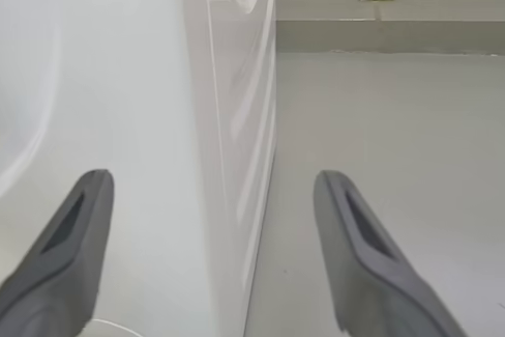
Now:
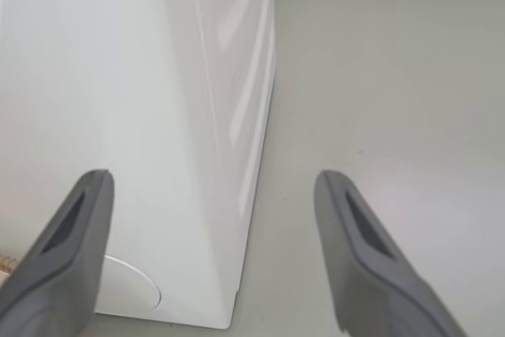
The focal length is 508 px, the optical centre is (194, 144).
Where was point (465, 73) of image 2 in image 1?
[453, 155]
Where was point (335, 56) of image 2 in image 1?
[332, 134]
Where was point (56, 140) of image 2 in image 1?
hidden
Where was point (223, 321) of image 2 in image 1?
out of view
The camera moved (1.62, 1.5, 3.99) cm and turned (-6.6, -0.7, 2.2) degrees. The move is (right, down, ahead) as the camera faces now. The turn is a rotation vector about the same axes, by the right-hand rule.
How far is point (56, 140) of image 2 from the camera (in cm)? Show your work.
In image 1: hidden, so can't triangulate
Depth by eye ≈ 32.5 cm
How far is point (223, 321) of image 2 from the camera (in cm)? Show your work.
In image 1: out of view, so can't triangulate
Depth by eye ≈ 45.5 cm
